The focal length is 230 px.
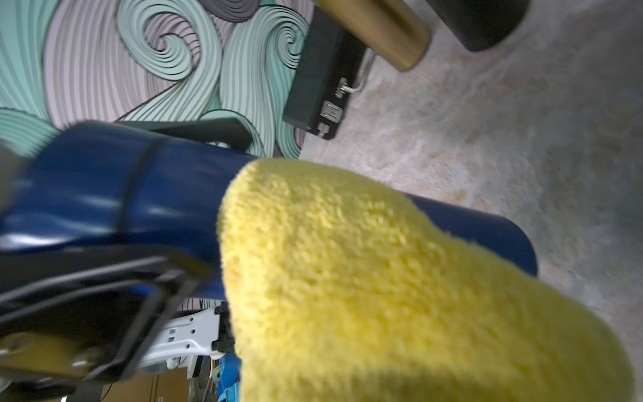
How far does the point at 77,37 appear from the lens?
408mm

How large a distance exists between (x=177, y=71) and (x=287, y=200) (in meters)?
0.599

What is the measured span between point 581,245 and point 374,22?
30.1 cm

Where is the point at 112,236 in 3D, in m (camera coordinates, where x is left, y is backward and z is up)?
(0.066, -0.069, -0.011)

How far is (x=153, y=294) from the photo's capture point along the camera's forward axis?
68 mm

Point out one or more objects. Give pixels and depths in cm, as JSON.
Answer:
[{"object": "blue thermos", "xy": [104, 195], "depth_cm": 6.9}]

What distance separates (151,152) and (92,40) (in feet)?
1.870

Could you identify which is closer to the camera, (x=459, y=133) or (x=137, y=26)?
(x=459, y=133)

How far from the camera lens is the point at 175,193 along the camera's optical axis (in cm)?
7.2

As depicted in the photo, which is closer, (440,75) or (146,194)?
(146,194)

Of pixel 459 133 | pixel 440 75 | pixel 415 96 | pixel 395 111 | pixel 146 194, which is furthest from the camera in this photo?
pixel 395 111

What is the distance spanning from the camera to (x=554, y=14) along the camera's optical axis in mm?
214

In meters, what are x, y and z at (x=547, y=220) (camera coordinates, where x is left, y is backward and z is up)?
(-0.187, -0.191, -0.017)

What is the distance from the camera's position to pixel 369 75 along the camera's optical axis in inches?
16.95

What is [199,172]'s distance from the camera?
77mm

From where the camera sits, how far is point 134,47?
1.471ft

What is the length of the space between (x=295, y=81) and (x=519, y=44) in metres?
0.450

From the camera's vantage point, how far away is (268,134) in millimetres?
628
